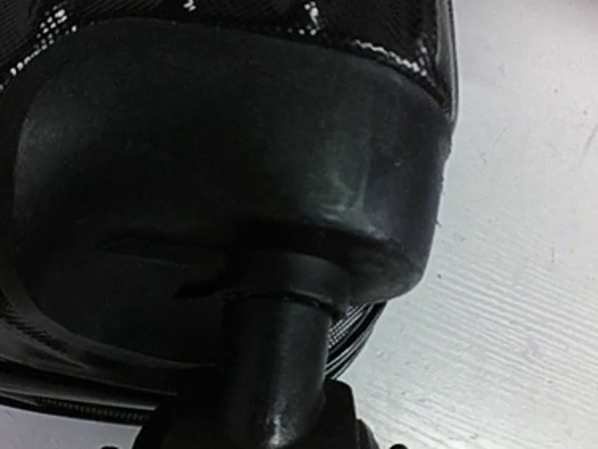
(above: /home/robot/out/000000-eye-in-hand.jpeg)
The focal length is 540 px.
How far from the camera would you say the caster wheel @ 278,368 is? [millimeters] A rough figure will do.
73 millimetres.
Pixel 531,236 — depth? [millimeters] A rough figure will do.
309 millimetres.
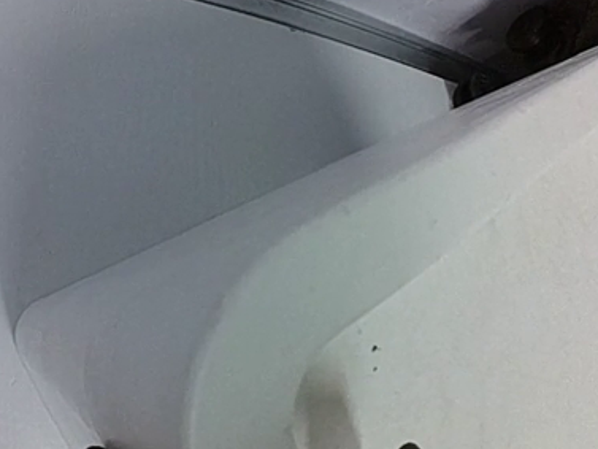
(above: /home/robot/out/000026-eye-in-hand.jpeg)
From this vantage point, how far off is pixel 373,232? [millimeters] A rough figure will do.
79 millimetres.
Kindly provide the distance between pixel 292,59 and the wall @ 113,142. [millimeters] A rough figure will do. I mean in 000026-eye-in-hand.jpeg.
168 millimetres.
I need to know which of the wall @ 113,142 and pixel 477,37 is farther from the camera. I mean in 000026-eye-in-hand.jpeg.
Pixel 477,37.
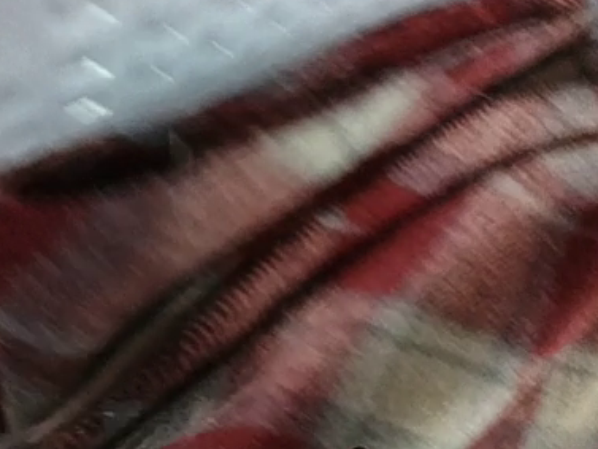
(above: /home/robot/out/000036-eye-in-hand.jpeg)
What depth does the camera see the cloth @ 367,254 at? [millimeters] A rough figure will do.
113 millimetres.
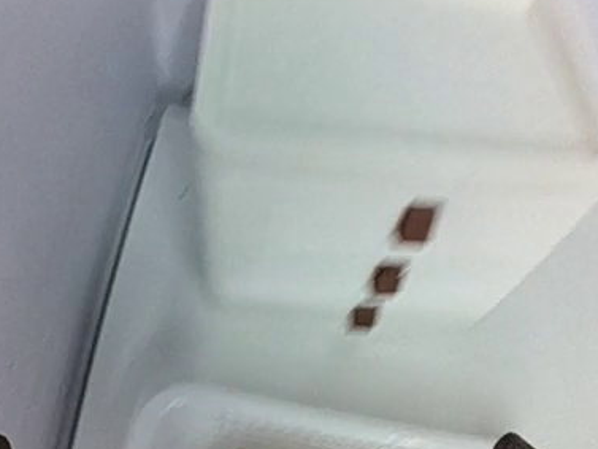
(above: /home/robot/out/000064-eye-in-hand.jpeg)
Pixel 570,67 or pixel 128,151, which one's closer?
Pixel 570,67.
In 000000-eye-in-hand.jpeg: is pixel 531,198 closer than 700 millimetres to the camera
Yes.
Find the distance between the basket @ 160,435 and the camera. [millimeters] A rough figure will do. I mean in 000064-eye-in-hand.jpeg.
393 millimetres.
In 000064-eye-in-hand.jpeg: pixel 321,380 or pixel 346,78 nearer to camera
Pixel 346,78.
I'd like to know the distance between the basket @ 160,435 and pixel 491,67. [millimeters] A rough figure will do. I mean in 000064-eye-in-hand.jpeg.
376 millimetres.
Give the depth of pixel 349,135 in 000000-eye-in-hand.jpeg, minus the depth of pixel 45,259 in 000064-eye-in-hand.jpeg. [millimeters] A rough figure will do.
-326 millimetres.
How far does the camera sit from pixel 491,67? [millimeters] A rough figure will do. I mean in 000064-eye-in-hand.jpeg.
377 millimetres.
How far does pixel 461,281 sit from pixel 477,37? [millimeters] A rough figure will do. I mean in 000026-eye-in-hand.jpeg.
495 millimetres.
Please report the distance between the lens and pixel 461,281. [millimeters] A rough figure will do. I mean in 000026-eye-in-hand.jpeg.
130 millimetres.
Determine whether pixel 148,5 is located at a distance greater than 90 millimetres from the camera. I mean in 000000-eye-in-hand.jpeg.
No.
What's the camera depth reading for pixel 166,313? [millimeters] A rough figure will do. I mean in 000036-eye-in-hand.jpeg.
90 millimetres.
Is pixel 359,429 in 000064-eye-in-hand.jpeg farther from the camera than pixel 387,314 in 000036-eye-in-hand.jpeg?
Yes.
